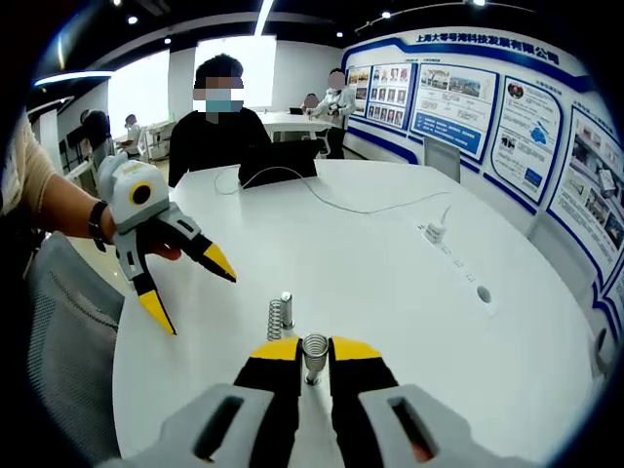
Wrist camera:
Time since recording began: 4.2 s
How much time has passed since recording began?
4.2 s
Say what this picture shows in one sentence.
A gripper with yellow-tipped fingers holds a small metal coil over a white table in an office-like room.
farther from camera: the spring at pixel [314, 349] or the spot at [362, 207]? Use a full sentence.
Out of the spring at pixel [314, 349] and the spot at [362, 207], the one further from the camera is the spot at [362, 207].
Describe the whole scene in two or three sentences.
A wide-angle view looks across a large white table in a bright room, with a gripper in the foreground and a second, similar one held by a person on the left. Someone in a dark top sits on the far side of the table, and more people are in the background. The wall on the right is covered with blue and white information panels.
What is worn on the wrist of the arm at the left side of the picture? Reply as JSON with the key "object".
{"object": "dark wristband or watch"}
